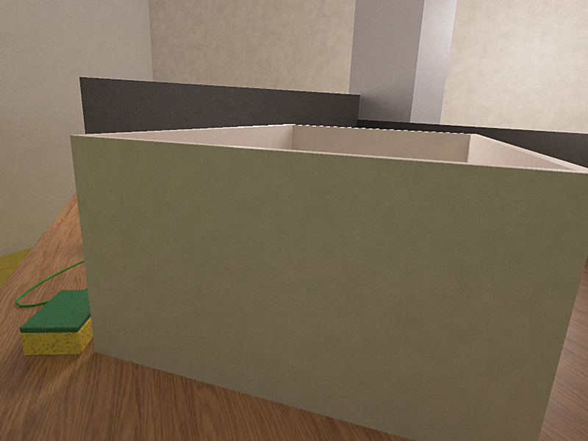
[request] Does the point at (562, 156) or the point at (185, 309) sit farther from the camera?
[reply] The point at (562, 156).
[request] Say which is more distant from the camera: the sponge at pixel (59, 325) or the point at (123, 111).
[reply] The point at (123, 111).
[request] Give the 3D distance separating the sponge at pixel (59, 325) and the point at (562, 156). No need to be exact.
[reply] 107 centimetres.
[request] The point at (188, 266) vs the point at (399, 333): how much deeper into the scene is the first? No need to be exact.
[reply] 5 centimetres.
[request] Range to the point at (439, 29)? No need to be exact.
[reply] 139 centimetres.
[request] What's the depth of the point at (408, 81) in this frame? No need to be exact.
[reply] 145 centimetres.
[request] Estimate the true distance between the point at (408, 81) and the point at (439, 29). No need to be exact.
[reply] 20 centimetres.
